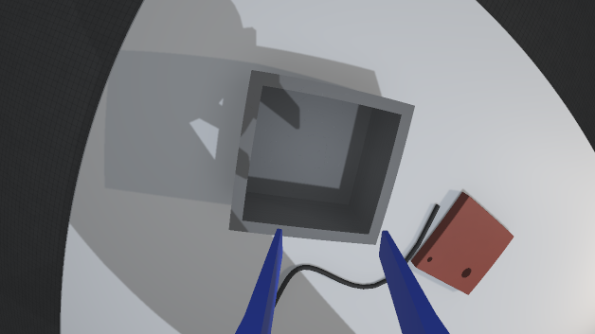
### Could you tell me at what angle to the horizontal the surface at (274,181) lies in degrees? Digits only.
0

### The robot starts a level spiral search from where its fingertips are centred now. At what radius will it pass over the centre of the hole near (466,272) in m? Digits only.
0.218

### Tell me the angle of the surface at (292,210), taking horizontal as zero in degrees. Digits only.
90

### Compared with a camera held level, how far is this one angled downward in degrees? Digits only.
72

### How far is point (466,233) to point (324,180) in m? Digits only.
0.159

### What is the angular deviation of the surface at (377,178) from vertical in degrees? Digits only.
0

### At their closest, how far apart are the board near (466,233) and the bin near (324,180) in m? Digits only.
0.087

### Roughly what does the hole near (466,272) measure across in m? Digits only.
0.013

